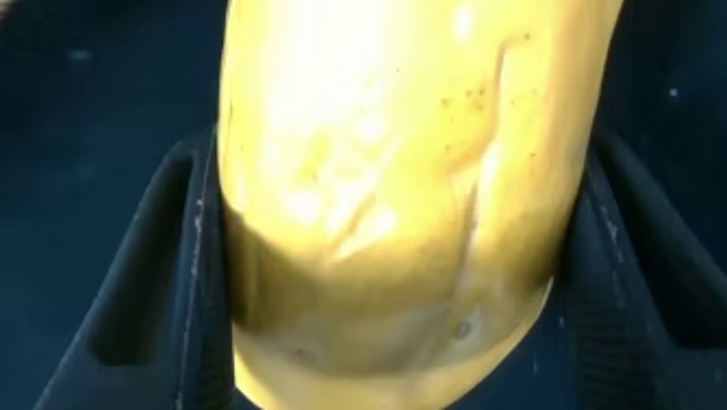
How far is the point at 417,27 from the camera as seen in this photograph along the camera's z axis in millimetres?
84

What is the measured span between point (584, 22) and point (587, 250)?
1.27 inches

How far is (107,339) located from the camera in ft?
0.277

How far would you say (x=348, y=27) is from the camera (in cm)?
8.6

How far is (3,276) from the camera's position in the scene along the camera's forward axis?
0.197 meters

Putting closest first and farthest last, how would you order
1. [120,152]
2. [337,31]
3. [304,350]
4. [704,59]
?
[337,31], [304,350], [704,59], [120,152]

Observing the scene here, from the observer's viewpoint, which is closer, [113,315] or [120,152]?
[113,315]

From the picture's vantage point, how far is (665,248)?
97 mm

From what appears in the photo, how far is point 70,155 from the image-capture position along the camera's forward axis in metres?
0.178

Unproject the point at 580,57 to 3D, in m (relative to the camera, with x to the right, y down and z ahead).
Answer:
(0.028, -0.019, 0.091)

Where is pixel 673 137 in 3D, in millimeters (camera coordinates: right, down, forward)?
(69, -15, 158)

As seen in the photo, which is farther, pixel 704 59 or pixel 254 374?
pixel 704 59

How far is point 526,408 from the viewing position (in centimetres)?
19.5

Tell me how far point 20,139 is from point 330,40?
0.124 m

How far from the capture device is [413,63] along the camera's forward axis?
8.6 centimetres

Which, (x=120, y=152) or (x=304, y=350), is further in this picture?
(x=120, y=152)

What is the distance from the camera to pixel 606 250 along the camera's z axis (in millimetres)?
96

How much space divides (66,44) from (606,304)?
0.136m

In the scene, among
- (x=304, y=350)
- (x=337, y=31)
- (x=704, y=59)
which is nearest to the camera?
(x=337, y=31)

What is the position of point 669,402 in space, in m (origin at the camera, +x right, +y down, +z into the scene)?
(0.033, 0.021, 0.078)

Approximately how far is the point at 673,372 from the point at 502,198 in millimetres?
29

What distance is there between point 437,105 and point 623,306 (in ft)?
0.112

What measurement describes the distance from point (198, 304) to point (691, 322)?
0.204 ft
